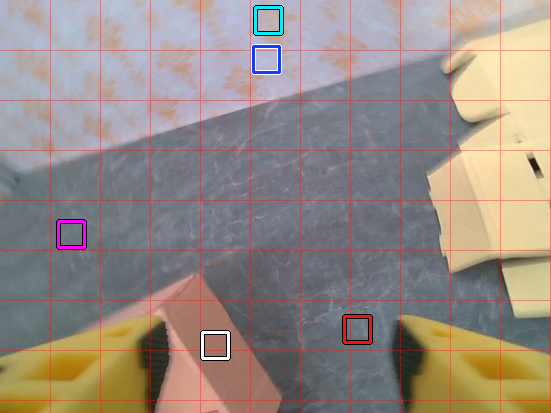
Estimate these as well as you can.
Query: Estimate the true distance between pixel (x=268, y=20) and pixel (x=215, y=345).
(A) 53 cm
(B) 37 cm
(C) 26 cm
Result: (B) 37 cm
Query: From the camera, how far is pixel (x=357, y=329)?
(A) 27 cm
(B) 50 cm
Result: (A) 27 cm
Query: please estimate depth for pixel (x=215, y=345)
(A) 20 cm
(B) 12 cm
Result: (A) 20 cm
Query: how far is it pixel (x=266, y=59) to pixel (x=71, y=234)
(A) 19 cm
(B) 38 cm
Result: (B) 38 cm
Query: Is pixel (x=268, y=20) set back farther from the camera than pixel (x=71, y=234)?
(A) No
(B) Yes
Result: (A) No
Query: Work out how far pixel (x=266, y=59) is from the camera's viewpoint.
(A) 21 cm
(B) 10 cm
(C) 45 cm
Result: (C) 45 cm
